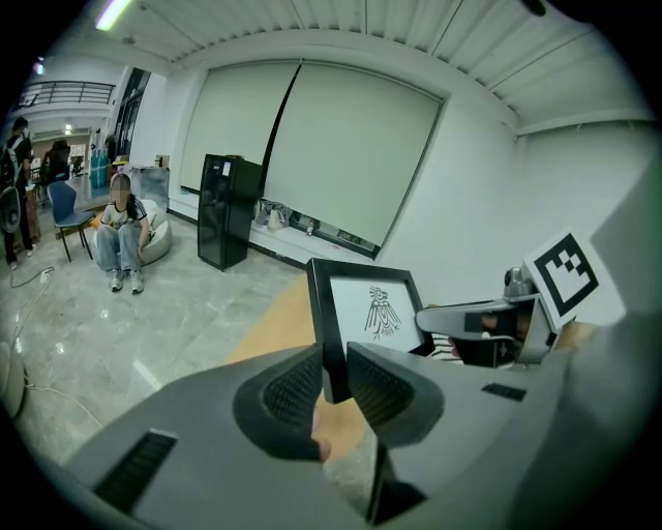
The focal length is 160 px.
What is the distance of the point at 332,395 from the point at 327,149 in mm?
2022

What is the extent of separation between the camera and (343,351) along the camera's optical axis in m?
0.11

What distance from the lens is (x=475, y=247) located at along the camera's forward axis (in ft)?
4.67

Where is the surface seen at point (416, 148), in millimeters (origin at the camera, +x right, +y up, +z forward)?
(928, 1286, 1339)

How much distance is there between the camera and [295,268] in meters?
1.94

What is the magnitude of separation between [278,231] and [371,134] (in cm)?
155.0

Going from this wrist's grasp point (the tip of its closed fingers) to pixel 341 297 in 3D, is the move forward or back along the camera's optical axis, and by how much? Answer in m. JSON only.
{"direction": "forward", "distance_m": 0.019}

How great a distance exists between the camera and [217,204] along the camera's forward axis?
3.664 ft

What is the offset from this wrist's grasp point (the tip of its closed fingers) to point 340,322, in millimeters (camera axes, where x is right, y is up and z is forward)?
(0, 9, 8)

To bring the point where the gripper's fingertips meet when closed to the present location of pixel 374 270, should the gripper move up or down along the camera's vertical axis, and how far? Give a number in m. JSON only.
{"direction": "up", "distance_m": 0.049}

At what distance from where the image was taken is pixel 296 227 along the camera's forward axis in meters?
2.04

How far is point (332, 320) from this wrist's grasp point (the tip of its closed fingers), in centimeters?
1.5

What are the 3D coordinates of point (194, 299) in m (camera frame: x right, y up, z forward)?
(-1.074, -0.264, 0.988)

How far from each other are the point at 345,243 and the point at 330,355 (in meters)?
2.01

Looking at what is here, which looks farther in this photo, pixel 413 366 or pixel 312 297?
pixel 312 297

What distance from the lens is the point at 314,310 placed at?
0.384 feet

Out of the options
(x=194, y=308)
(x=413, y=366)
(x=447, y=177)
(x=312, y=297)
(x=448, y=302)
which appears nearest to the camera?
(x=413, y=366)

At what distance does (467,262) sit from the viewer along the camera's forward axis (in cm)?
150.9

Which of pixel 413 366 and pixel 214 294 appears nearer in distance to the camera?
pixel 413 366

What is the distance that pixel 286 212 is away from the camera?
5.917 ft

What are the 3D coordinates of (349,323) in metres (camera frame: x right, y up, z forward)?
(0.015, -0.046, 0.122)

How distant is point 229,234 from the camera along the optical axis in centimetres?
127.0

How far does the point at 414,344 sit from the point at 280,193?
2113 mm

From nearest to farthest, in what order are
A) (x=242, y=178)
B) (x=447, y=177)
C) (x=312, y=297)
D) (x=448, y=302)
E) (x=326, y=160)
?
1. (x=312, y=297)
2. (x=242, y=178)
3. (x=447, y=177)
4. (x=326, y=160)
5. (x=448, y=302)

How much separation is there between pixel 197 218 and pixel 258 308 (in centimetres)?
192.7

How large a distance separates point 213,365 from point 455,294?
8.244ft

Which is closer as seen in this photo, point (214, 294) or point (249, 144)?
point (214, 294)
